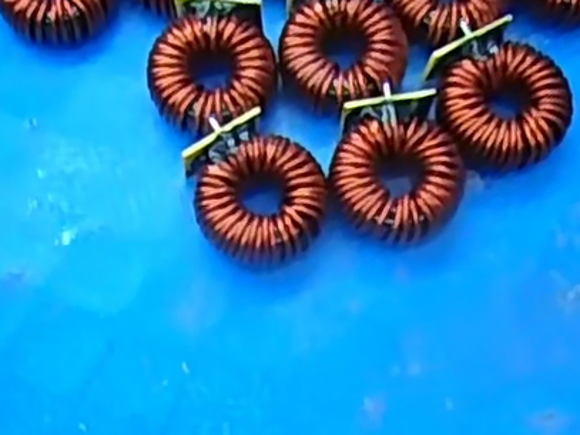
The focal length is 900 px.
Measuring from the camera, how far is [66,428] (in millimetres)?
239

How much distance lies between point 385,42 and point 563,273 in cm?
8.4

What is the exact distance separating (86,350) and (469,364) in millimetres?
107

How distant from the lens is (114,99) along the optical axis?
0.278 m

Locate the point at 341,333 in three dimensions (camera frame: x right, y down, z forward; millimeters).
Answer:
(14, 33, 252)

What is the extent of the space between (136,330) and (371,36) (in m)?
0.109

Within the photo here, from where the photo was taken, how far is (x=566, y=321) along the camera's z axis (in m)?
0.253

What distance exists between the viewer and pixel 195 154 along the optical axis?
0.253m

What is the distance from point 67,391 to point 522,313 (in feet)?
0.422

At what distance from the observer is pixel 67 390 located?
0.801 ft

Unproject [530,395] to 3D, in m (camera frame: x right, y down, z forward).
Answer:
(0.066, 0.049, 0.246)

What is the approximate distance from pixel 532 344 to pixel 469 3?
0.101m

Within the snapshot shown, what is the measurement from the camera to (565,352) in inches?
9.84

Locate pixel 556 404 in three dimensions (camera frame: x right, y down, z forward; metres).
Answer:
(0.073, 0.051, 0.245)

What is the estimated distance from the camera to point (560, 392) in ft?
0.807

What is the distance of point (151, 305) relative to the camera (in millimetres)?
254

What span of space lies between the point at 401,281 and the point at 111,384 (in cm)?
8.6

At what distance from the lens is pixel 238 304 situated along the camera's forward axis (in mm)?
254
